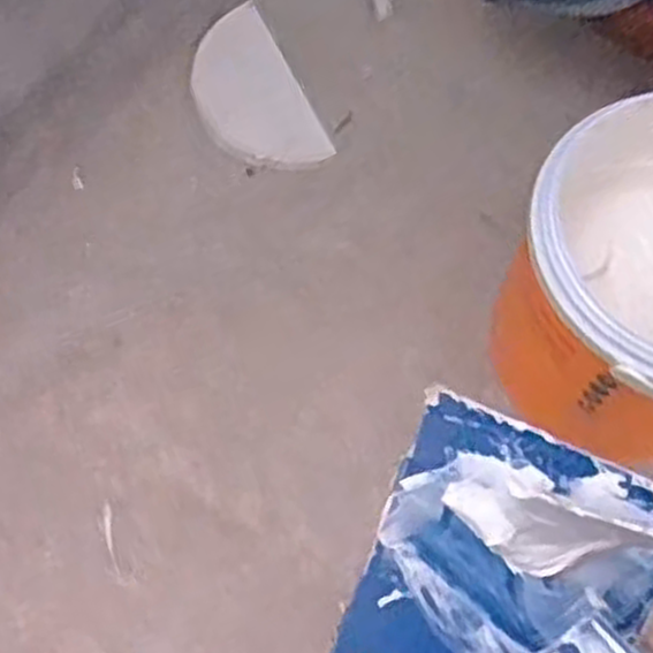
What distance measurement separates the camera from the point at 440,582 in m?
0.332

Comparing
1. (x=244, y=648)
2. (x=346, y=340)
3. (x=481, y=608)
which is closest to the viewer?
(x=481, y=608)

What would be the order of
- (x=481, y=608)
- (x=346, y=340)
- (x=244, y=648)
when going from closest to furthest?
(x=481, y=608) < (x=244, y=648) < (x=346, y=340)

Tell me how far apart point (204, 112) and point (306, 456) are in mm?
255

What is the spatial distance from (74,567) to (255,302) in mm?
196

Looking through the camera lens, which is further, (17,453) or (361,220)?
(361,220)

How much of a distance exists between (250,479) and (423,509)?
0.722 ft

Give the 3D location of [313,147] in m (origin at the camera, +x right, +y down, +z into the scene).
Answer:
(-0.009, -0.124, 0.629)

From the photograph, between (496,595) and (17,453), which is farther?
(17,453)

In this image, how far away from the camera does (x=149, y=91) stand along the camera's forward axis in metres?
0.635

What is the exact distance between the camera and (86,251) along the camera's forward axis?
0.597 m

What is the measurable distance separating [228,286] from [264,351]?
0.052 m

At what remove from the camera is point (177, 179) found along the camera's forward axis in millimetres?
620

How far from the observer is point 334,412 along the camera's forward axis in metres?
0.558

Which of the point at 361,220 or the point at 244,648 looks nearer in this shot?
the point at 244,648

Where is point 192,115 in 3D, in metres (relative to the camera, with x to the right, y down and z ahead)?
(-0.094, -0.148, 0.632)

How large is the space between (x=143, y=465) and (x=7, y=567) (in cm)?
9.6

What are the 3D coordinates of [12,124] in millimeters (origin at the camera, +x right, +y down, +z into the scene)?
(-189, -121, 534)

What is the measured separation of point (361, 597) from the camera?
328 mm

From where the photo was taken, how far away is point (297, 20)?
0.656m

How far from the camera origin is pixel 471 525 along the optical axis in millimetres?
337

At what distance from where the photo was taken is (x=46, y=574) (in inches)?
20.44

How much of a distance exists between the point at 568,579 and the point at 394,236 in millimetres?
312
